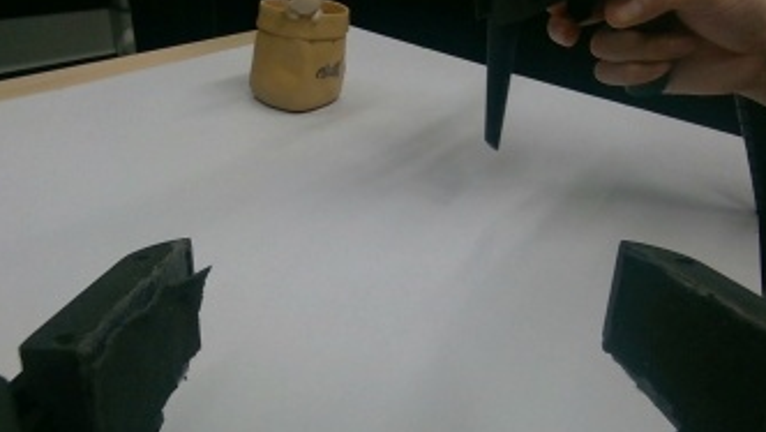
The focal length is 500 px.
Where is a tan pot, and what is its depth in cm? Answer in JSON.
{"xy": [298, 54], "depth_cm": 39.3}
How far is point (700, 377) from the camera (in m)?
0.08
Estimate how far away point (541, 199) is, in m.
0.35
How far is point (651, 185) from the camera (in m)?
0.39
